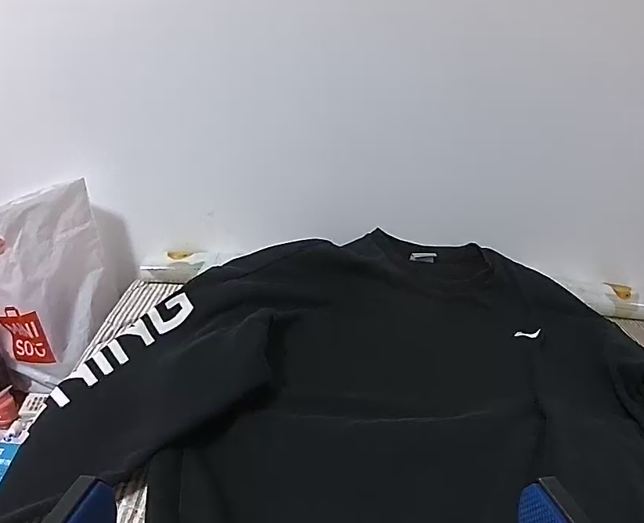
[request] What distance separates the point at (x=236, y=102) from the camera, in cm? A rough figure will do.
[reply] ~65 centimetres
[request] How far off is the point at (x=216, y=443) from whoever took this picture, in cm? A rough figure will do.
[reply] ~38 centimetres
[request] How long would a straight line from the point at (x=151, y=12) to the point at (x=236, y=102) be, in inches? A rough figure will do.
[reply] ~8 inches
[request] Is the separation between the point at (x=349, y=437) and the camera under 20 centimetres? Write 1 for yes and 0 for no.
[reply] 0
